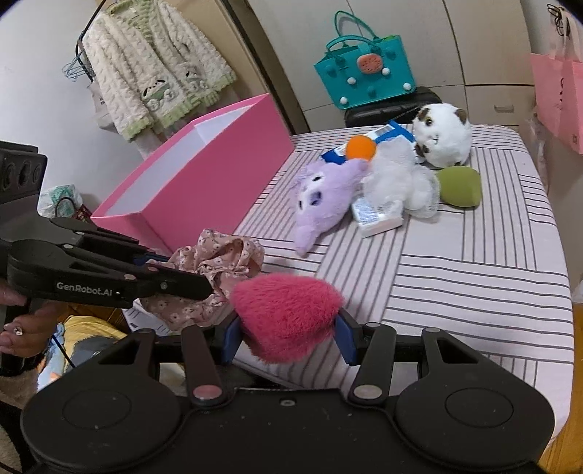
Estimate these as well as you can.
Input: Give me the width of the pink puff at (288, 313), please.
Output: I'd say 5.7 centimetres.
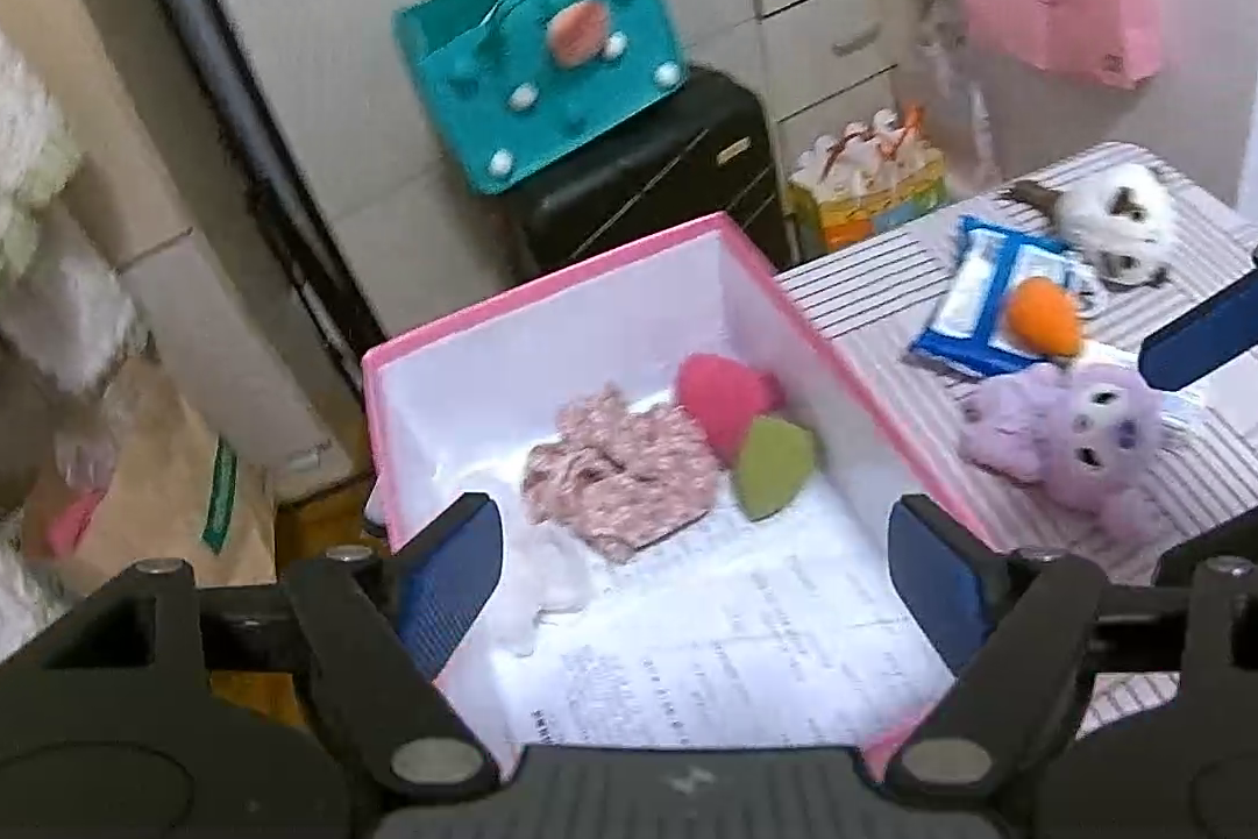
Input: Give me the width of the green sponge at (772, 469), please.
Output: I'd say 3.6 centimetres.
